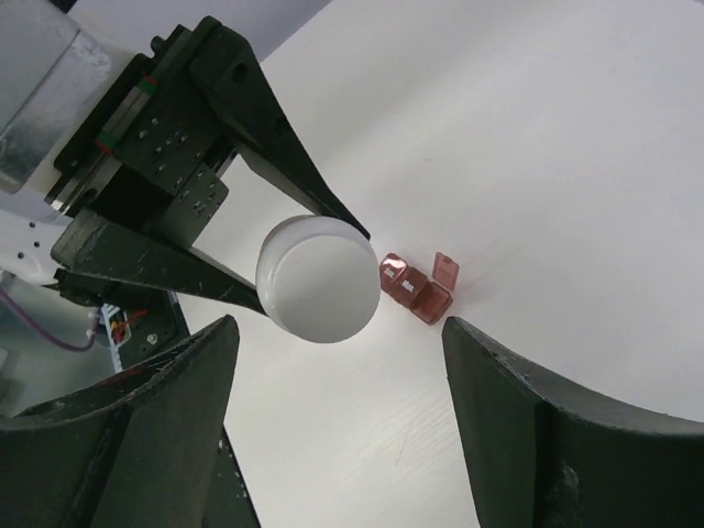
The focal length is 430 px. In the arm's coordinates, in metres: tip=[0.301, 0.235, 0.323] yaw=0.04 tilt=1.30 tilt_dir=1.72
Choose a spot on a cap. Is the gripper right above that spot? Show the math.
Cap: at (319, 277)
Going straight down, the gripper lands at: (343, 327)
Error right in the picture ≈ -0.004 m
Error up in the picture ≈ 0.015 m
Picture right, in the arm's axes = (cos(yaw), sin(yaw)) = (cos(0.04), sin(0.04)) = (0.999, 0.040)
Picture up, in the arm's axes = (-sin(yaw), cos(yaw)) = (-0.040, 0.999)
Move = error right × picture right + error up × picture up = -0.004 × (0.999, 0.040) + 0.015 × (-0.040, 0.999) = (-0.005, 0.015) m
New position = tip + move = (0.301, 0.235) + (-0.005, 0.015) = (0.296, 0.250) m
Length of the move = √((-0.005)² + 0.015²) = 0.016 m
Lined up (within 0.02 m)? 0.016 < 0.02, so yes
